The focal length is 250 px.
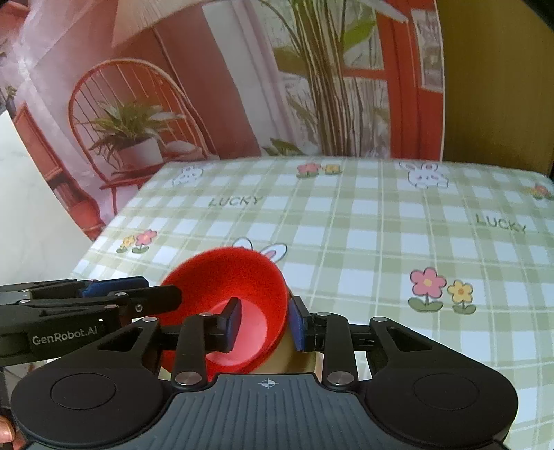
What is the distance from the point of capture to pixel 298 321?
4.03 inches

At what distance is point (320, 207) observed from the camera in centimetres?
37.4

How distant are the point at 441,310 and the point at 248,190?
35.4 cm

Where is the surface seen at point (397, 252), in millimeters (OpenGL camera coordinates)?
(159, -13, -285)

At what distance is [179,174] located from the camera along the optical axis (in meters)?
0.586

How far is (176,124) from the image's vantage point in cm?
57.4

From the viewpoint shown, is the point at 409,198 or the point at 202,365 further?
the point at 409,198

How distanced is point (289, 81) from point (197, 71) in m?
0.194

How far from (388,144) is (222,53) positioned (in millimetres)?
377

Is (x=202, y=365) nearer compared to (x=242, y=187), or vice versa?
(x=202, y=365)

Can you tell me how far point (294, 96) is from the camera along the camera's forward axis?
0.454 m

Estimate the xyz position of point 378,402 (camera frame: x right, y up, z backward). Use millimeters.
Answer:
(25, -35, -46)

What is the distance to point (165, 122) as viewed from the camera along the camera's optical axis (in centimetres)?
56.8

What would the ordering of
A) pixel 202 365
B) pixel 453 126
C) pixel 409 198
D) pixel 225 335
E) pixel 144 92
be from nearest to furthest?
pixel 202 365 < pixel 225 335 < pixel 409 198 < pixel 453 126 < pixel 144 92

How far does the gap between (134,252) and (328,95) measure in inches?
18.09

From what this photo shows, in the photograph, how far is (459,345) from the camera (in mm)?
187

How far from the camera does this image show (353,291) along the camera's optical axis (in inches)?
10.56
